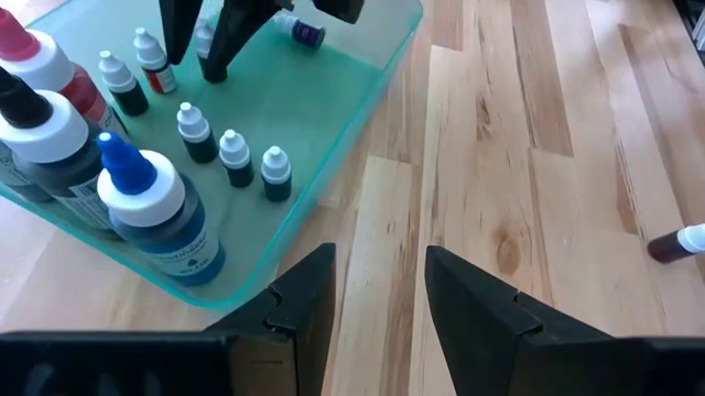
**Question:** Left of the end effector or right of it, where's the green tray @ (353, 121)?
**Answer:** Left

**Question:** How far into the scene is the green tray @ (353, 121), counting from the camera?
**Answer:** Around 283 mm

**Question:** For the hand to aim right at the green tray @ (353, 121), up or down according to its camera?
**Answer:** Up

